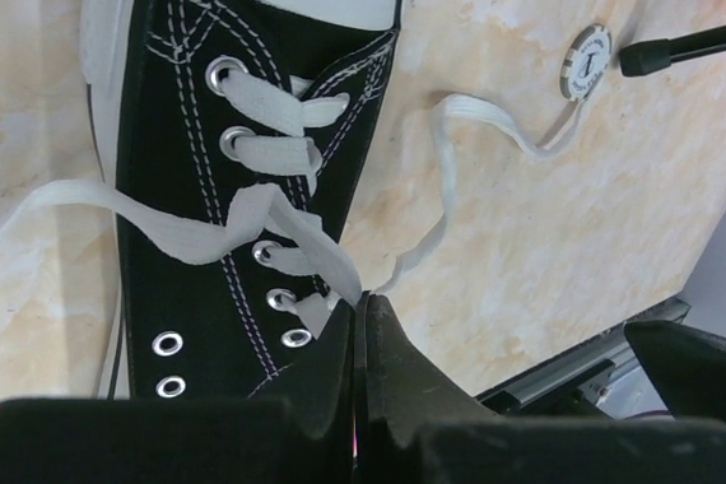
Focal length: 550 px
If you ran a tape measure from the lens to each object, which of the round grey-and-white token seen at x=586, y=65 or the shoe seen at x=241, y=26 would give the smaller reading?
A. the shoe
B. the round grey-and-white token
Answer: A. the shoe
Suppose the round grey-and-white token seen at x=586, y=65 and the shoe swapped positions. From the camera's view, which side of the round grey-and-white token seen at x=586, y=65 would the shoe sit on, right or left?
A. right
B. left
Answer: A. right
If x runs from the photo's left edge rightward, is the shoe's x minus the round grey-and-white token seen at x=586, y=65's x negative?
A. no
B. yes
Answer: B. yes
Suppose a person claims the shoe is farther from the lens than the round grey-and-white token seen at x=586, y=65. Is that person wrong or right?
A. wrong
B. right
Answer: A. wrong
